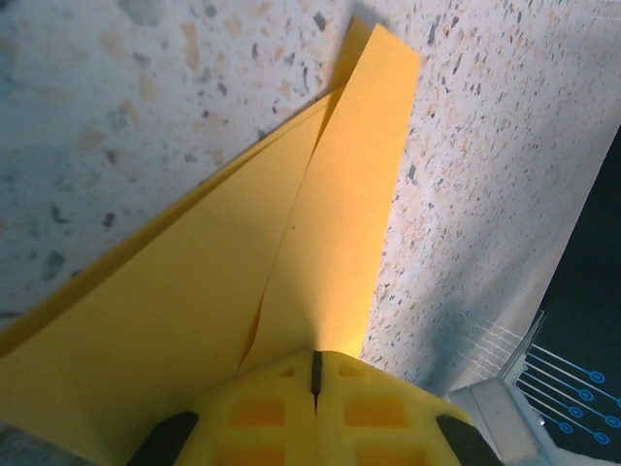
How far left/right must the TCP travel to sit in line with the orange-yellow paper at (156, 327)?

Measured left/right from the fingertips, the orange-yellow paper at (156, 327) sits 0.9 inches to the left.

